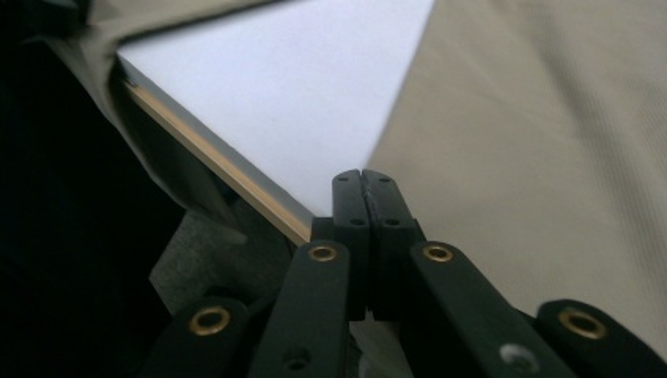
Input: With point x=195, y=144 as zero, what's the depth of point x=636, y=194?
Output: -3.3 centimeters
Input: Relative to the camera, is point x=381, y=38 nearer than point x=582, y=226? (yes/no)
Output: no
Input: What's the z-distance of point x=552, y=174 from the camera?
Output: 12.0 centimeters
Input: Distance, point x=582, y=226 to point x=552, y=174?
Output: 2.4 centimeters
